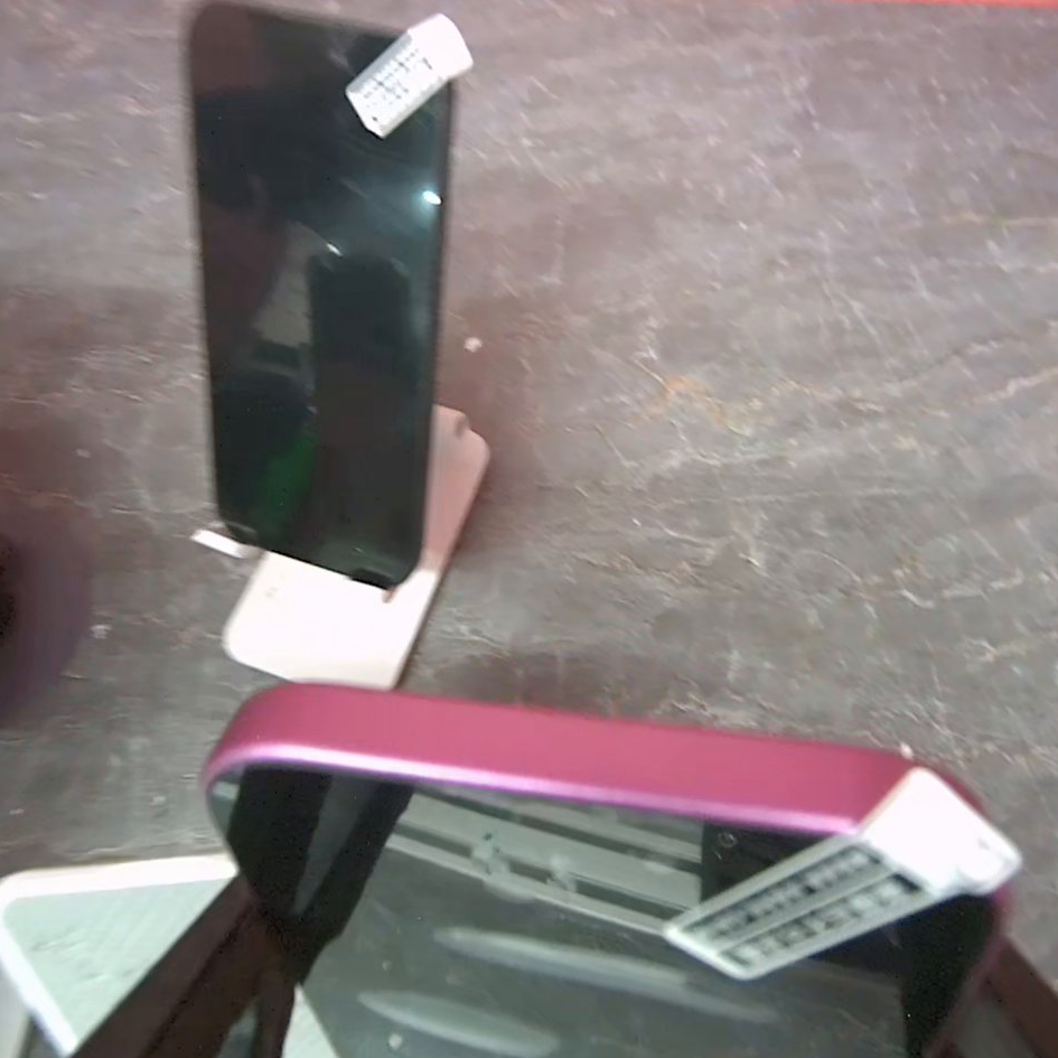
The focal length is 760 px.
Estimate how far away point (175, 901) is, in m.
0.13
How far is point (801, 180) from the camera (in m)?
0.40
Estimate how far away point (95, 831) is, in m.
0.25
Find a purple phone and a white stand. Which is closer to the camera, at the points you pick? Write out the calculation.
Purple phone: pixel (629, 933), depth ~ 7.1 cm
White stand: pixel (316, 625), depth ~ 27.5 cm
Depths: 7.1 < 27.5
Answer: purple phone
